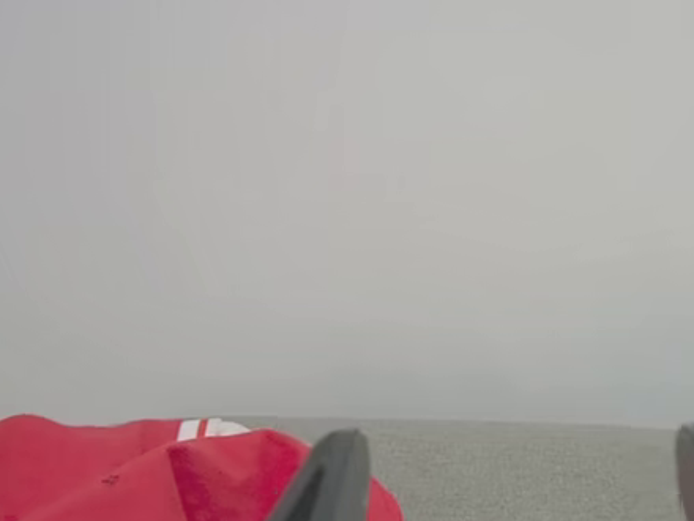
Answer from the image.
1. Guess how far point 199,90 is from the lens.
61.7 cm
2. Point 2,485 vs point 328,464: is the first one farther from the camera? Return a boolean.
True
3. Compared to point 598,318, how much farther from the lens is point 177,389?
9.7 cm
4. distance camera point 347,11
57.7 cm
